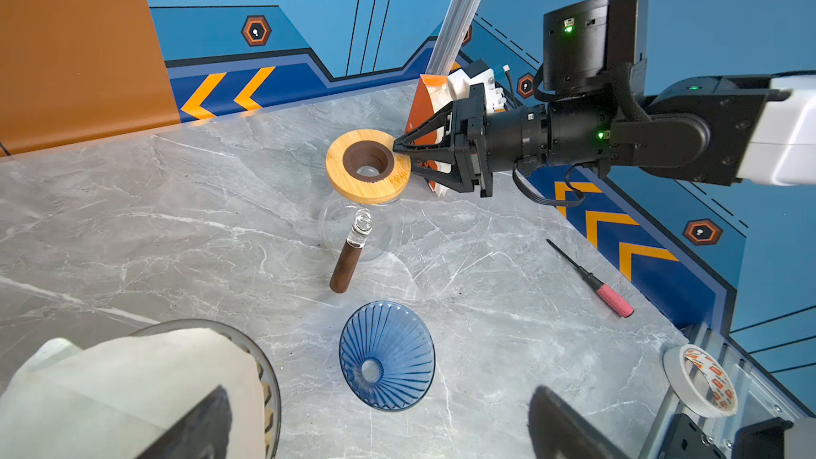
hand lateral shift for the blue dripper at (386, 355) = 0.8 centimetres right
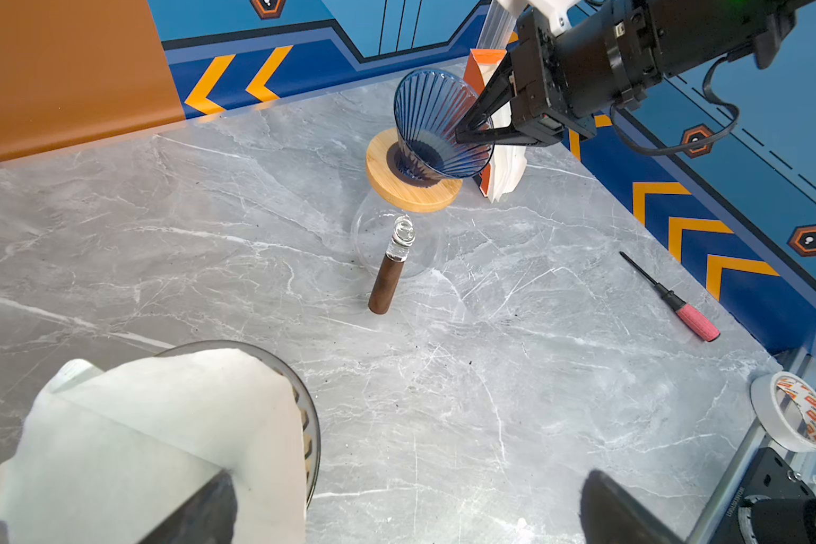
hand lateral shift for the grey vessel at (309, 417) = 5.0 centimetres left
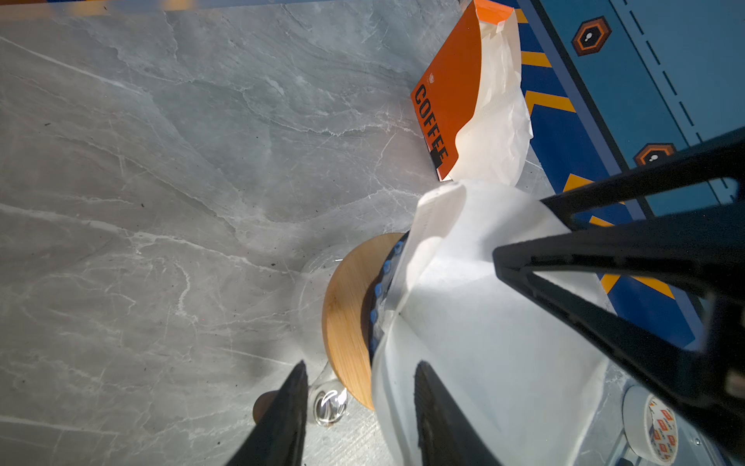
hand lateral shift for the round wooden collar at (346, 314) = 0.8 centimetres left
